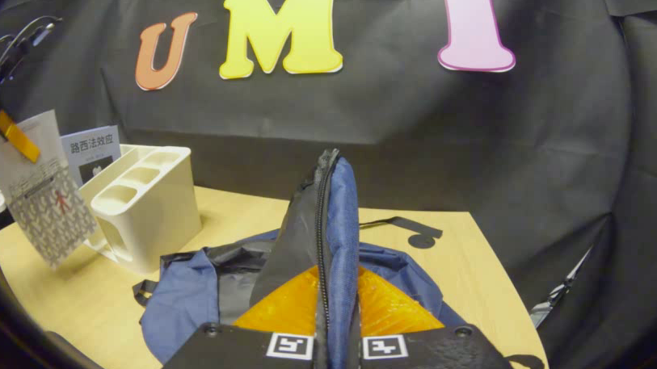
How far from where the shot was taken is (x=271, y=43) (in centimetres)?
55.7

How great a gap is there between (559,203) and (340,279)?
2.126 ft

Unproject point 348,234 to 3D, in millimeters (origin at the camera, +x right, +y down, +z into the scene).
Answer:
(11, 30, 138)

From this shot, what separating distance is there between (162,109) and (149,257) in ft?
1.998

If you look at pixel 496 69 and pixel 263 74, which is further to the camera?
pixel 263 74

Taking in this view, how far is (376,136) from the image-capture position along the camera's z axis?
1.818 ft

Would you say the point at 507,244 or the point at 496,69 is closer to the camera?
the point at 496,69

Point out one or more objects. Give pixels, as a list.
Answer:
- wooden table (90, 307)

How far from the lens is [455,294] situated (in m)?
0.341

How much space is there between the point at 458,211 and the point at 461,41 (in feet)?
1.467

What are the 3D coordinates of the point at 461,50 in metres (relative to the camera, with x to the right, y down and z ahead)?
(0.265, -0.301, 0.420)

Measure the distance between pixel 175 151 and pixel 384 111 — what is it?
44.6 cm

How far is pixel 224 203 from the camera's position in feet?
2.200

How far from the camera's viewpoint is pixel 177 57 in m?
0.656

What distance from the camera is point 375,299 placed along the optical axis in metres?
0.109

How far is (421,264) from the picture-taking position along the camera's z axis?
16.82 inches

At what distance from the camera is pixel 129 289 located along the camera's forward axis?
12.25 inches
